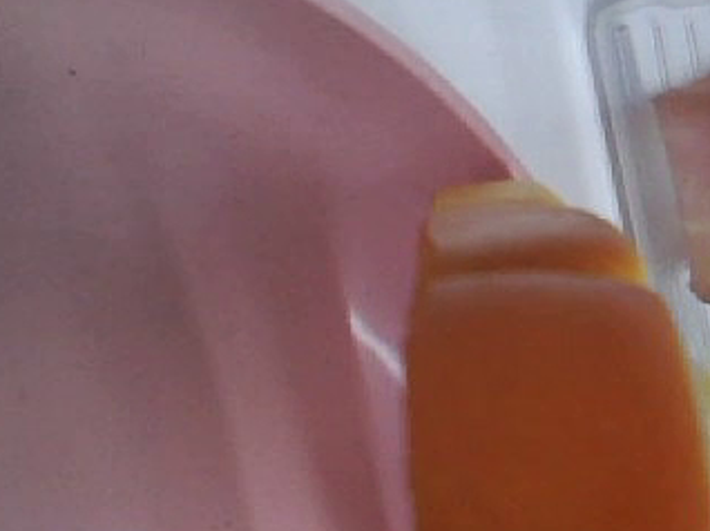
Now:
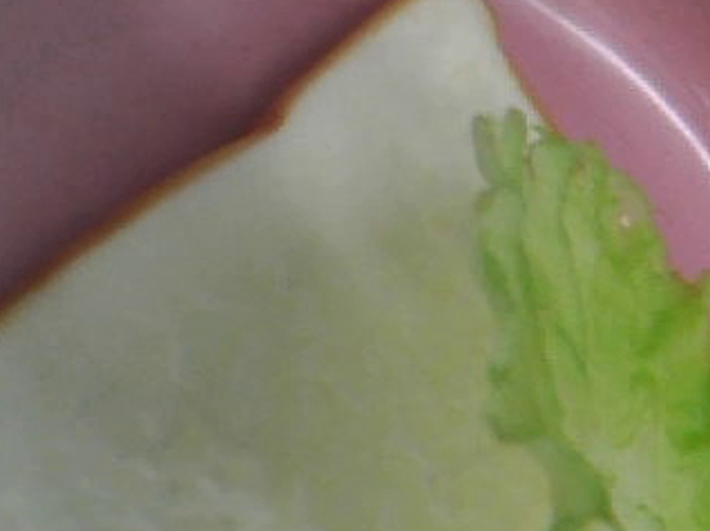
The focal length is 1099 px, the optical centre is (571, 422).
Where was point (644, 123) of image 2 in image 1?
hidden
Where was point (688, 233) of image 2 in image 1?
hidden
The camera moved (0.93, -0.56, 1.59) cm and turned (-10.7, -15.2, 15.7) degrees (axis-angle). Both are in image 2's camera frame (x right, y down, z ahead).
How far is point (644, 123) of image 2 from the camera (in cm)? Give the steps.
Same point in image 1: hidden, so can't triangulate
Estimated depth ≈ 18.8 cm
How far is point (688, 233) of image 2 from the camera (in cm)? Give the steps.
Same point in image 1: hidden, so can't triangulate
Estimated depth ≈ 19.4 cm
